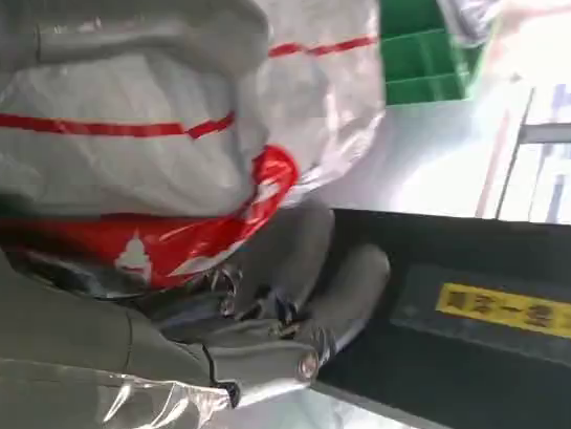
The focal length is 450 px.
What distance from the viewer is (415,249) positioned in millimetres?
369

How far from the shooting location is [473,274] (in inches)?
13.18

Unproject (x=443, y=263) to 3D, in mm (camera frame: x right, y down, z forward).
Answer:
(122, 38, 350)

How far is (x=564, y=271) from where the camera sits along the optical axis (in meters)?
0.310

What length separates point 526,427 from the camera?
25.8 cm

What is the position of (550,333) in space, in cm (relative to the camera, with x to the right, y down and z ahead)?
(16.8, 7.5, 28.7)

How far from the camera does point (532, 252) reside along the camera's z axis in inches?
12.93

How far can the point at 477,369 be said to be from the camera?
28.9cm

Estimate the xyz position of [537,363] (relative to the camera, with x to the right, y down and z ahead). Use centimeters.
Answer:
(15.5, 9.2, 27.8)

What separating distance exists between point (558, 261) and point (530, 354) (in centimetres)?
7.3

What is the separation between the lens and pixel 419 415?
0.932ft

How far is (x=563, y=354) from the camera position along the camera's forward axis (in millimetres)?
276

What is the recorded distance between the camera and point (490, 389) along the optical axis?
0.278m

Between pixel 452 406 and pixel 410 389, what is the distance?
0.028m
